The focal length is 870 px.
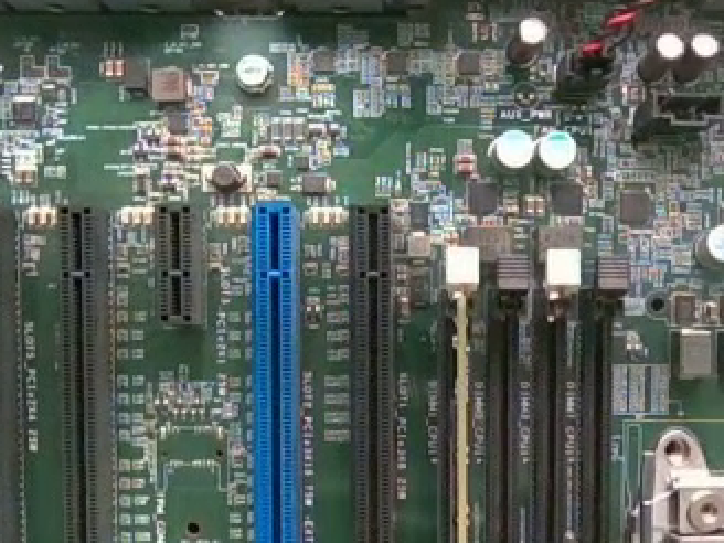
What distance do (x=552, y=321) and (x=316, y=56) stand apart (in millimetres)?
77

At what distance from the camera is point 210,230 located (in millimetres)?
196

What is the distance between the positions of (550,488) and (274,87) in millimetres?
108

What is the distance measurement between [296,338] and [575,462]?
67 millimetres

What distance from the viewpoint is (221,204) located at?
19.7 centimetres

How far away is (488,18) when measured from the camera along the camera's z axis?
0.20 meters

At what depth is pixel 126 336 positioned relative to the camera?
0.20m

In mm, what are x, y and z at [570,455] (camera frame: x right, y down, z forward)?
(46, 41, 187)

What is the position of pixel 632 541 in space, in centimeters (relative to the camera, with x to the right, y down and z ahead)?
(6.0, 6.0, 18.5)

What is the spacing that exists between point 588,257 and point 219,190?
83 millimetres

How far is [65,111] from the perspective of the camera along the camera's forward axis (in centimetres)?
19.9

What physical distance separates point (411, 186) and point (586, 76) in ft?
0.14

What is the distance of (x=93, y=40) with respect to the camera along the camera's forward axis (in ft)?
0.66

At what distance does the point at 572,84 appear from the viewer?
0.608 ft

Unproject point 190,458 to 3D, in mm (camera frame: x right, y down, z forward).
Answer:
(-38, 42, 193)

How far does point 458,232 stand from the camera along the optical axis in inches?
7.63

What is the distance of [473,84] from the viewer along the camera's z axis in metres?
0.20

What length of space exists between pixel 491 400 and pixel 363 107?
7.0 cm
